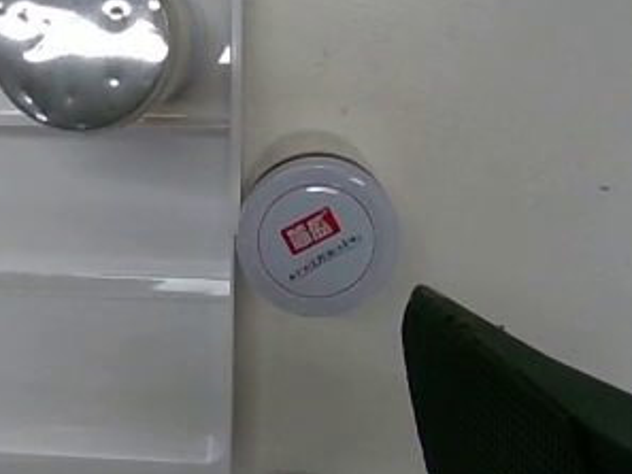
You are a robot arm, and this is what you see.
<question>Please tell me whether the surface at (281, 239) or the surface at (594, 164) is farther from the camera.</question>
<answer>surface at (594, 164)</answer>
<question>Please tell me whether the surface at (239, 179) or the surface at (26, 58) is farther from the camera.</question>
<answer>surface at (239, 179)</answer>
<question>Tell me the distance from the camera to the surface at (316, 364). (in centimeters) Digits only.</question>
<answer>43.1</answer>
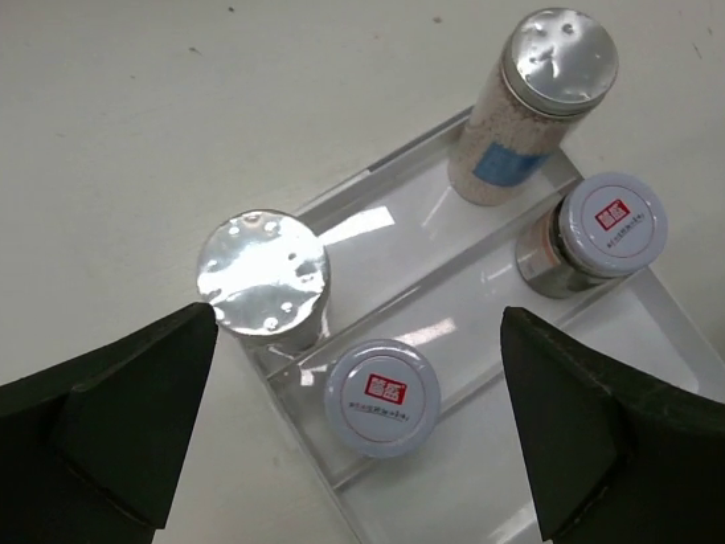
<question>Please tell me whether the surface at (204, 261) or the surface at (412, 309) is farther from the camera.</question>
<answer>surface at (412, 309)</answer>
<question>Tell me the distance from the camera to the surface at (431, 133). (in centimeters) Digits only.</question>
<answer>36.9</answer>
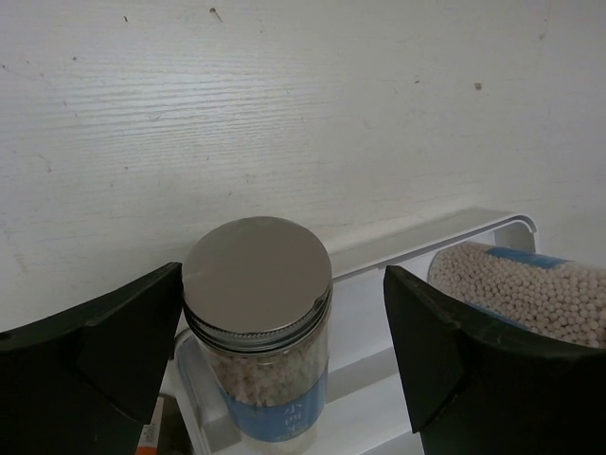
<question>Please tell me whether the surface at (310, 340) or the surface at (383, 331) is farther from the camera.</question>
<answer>surface at (383, 331)</answer>
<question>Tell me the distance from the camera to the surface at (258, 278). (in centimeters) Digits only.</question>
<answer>13.4</answer>
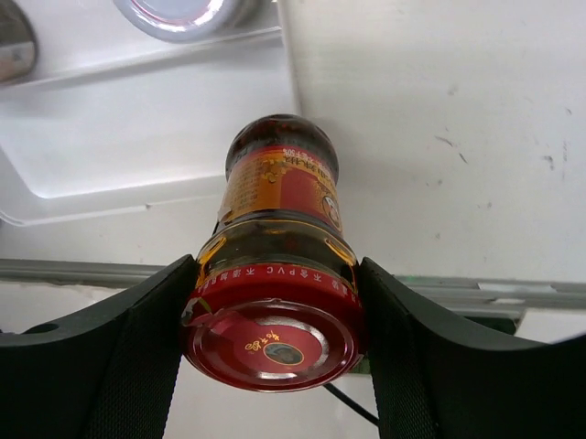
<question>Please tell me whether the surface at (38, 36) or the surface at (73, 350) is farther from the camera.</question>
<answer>surface at (38, 36)</answer>
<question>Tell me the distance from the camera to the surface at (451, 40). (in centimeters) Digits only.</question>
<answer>24.4</answer>
